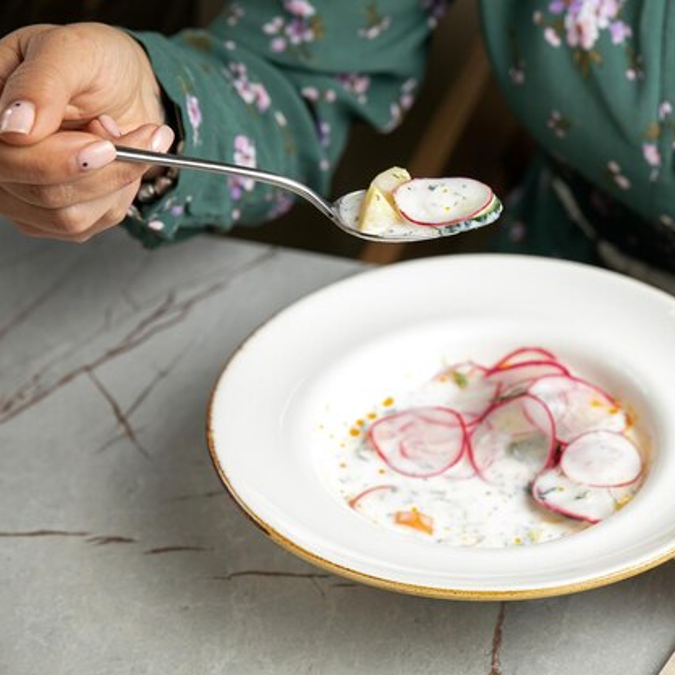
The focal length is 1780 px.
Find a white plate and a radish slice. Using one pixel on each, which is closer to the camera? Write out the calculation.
White plate: at (484, 324), depth ≈ 91.2 cm
Radish slice: at (441, 199), depth ≈ 82.6 cm
Comparison: 82.6 < 91.2
Closer to the camera: radish slice
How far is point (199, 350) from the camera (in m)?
0.955
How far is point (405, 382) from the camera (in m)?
0.898
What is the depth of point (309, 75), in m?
1.046
